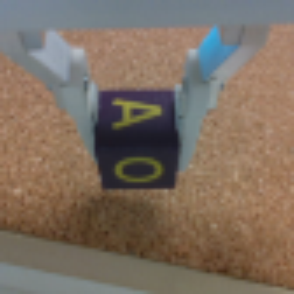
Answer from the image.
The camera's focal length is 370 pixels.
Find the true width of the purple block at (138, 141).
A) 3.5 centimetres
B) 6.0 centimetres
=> A
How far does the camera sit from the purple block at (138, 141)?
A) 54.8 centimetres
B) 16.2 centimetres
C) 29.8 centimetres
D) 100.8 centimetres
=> B
